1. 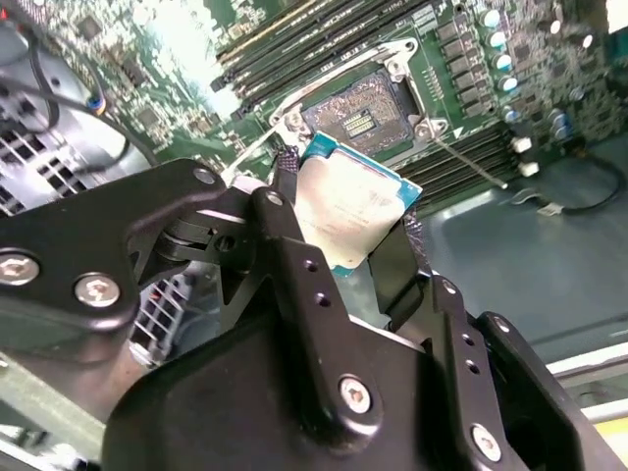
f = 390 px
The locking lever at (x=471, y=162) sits 0.270 meters from the camera.
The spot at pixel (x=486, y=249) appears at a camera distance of 0.251 meters.
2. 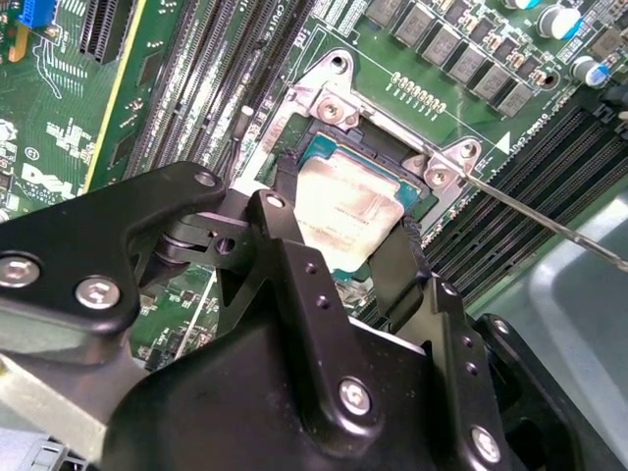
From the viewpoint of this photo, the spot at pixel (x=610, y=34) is 0.117 meters away.
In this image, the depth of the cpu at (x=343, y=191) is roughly 0.141 meters.
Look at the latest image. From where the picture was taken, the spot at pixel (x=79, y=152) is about 0.146 meters away.
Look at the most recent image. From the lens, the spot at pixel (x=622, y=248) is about 0.146 meters away.
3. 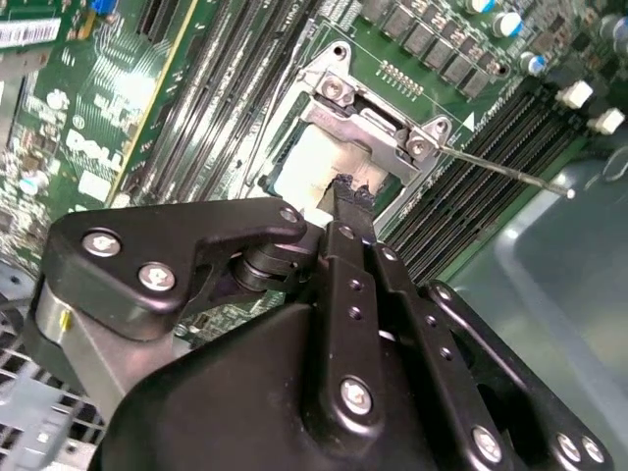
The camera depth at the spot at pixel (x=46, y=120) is 0.174 meters.
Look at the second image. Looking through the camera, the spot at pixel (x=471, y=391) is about 0.078 meters away.
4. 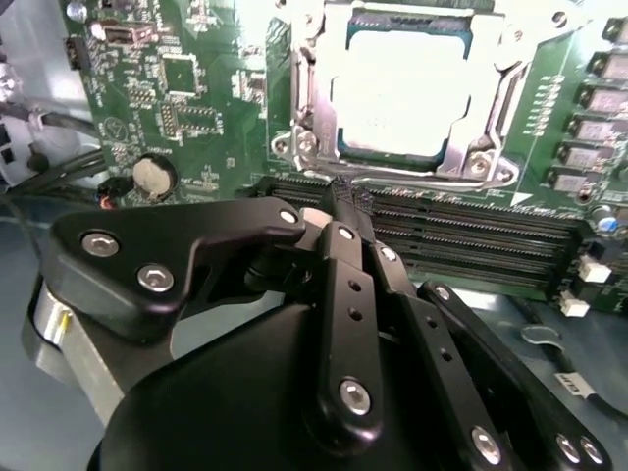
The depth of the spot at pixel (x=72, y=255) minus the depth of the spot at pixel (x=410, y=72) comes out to -0.070 meters.
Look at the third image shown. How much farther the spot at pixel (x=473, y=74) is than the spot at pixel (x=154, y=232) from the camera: 0.077 meters.
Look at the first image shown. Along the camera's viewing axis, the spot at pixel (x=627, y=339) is 0.165 meters out.
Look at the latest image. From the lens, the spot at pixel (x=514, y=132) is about 0.147 meters away.
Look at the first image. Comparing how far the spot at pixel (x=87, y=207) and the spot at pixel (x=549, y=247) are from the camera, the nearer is the spot at pixel (x=87, y=207).
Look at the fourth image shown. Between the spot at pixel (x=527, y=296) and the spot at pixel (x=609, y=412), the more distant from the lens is the spot at pixel (x=527, y=296).
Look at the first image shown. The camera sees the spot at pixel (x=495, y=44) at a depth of 0.221 meters.
